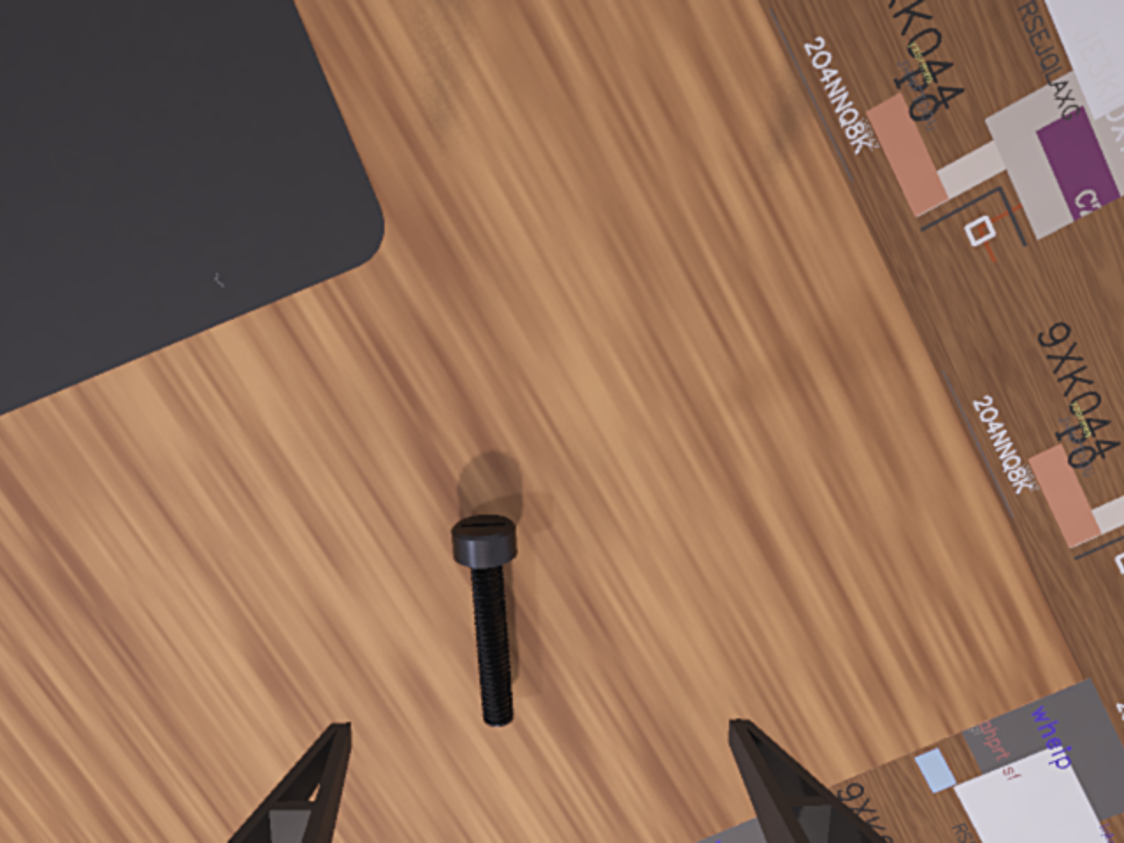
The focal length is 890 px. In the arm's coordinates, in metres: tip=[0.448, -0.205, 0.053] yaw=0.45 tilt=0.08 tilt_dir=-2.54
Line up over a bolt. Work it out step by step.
Bolt: at (485, 559)
Spot straight below the gripper: (547, 541)
Offset right in the picture ≈ -0.017 m
Offset up in the picture ≈ 0.002 m
Picture right, in the arm's axes = (cos(yaw), sin(yaw)) = (cos(0.45), sin(0.45)) = (0.900, 0.435)
Picture up, in the arm's axes = (-sin(yaw), cos(yaw)) = (-0.435, 0.900)
Move = offset right × picture right + offset up × picture up = -0.017 × (0.900, 0.435) + 0.002 × (-0.435, 0.900) = (-0.016, -0.006) m
New position = tip + move = (0.448, -0.205) + (-0.016, -0.006) = (0.432, -0.211) m
Distance to move = √((-0.016)² + (-0.006)²) = 0.017 m
Lined up before moving (within 0.02 m)? 0.017 < 0.02, so yes
